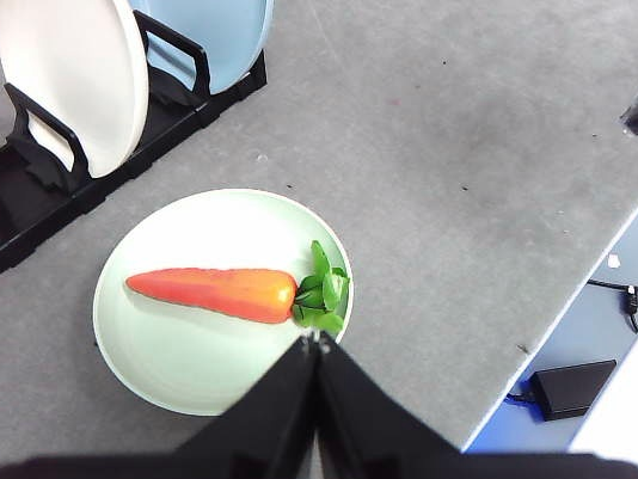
How far apart, point to point, are the spot at pixel (94,94) and the spot at pixel (310,410)?
(A) 46 centimeters
(B) 27 centimeters
(C) 77 centimeters
Answer:
A
nearer the camera? the spot at pixel (83,347) or the spot at pixel (477,127)
(A) the spot at pixel (83,347)
(B) the spot at pixel (477,127)
Answer:
A
Determine whether the spot at pixel (94,94) is positioned farther from the camera than the spot at pixel (535,20).
(A) Yes
(B) No
Answer:
B
Does the spot at pixel (502,208) or the spot at pixel (350,385) sit farther from the camera?
(A) the spot at pixel (502,208)
(B) the spot at pixel (350,385)
Answer:
A
Report the depth value at the spot at pixel (310,410).
(A) 5 centimeters
(B) 11 centimeters
(C) 24 centimeters
(D) 2 centimeters
Answer:
B
